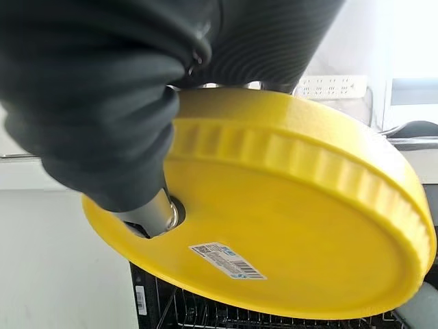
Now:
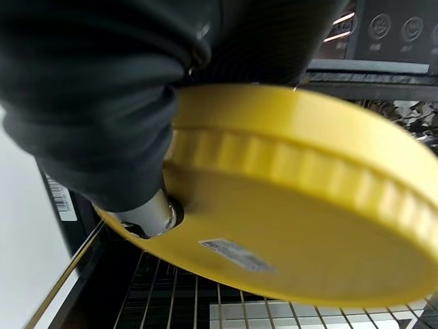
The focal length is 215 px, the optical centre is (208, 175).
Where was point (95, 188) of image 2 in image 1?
on the gripper
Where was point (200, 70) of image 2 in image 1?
on the gripper
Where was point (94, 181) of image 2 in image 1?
on the gripper
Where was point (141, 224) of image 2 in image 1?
on the gripper
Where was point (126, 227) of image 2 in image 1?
on the gripper
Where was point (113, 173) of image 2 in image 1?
on the gripper
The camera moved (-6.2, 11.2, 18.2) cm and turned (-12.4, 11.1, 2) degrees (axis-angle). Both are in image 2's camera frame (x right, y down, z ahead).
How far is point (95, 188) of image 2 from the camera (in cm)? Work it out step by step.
In image 1: it moves with the camera, so can't triangulate
Depth ≈ 6.1 cm
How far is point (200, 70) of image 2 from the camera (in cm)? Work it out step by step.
In image 1: it moves with the camera, so can't triangulate
Depth ≈ 8.1 cm
